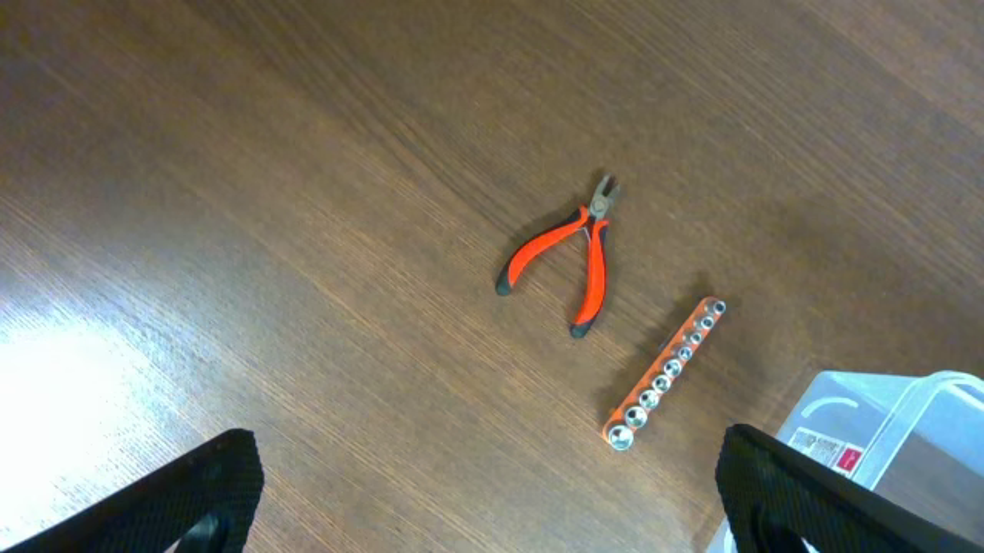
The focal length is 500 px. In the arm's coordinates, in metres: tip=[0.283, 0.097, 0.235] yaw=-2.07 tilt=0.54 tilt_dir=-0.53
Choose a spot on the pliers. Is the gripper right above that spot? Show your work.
Pliers: pixel (586, 220)
Going straight down, the gripper lands at: (485, 357)
Gap right in the picture ≈ 0.068 m
Gap up in the picture ≈ 0.094 m
Picture right, in the arm's axes = (cos(yaw), sin(yaw)) = (cos(-2.07), sin(-2.07)) = (-0.479, -0.878)
Picture up, in the arm's axes = (-sin(yaw), cos(yaw)) = (0.878, -0.479)
Move = gap right × picture right + gap up × picture up = 0.068 × (-0.479, -0.878) + 0.094 × (0.878, -0.479) = (0.050, -0.105) m
New position = tip + move = (0.283, 0.097) + (0.050, -0.105) = (0.333, -0.008) m
Length of the move = √(0.050² + (-0.105)²) = 0.116 m
Lined up (within 0.02 m)? 0.116 ≥ 0.02, so no
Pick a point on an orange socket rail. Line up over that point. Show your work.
Orange socket rail: pixel (631, 417)
Going straight down, the gripper lands at: (485, 357)
Gap right in the picture ≈ 0.096 m
Gap up in the picture ≈ -0.038 m
Picture right, in the arm's axes = (cos(yaw), sin(yaw)) = (cos(-2.07), sin(-2.07)) = (-0.479, -0.878)
Picture up, in the arm's axes = (-sin(yaw), cos(yaw)) = (0.878, -0.479)
Move = gap right × picture right + gap up × picture up = 0.096 × (-0.479, -0.878) + (-0.038) × (0.878, -0.479) = (-0.079, -0.066) m
New position = tip + move = (0.283, 0.097) + (-0.079, -0.066) = (0.204, 0.031) m
Length of the move = √((-0.079)² + (-0.066)²) = 0.103 m
Lined up before moving (within 0.02 m)? 0.103 ≥ 0.02, so no
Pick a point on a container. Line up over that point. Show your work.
Container: pixel (889, 429)
Going straight down, the gripper lands at: (485, 357)
Gap right in the picture ≈ 0.206 m
Gap up in the picture ≈ -0.029 m
Picture right, in the arm's axes = (cos(yaw), sin(yaw)) = (cos(-2.07), sin(-2.07)) = (-0.479, -0.878)
Picture up, in the arm's axes = (-sin(yaw), cos(yaw)) = (0.878, -0.479)
Move = gap right × picture right + gap up × picture up = 0.206 × (-0.479, -0.878) + (-0.029) × (0.878, -0.479) = (-0.124, -0.167) m
New position = tip + move = (0.283, 0.097) + (-0.124, -0.167) = (0.159, -0.070) m
Length of the move = √((-0.124)² + (-0.167)²) = 0.208 m
Lined up before moving (within 0.02 m)? 0.208 ≥ 0.02, so no
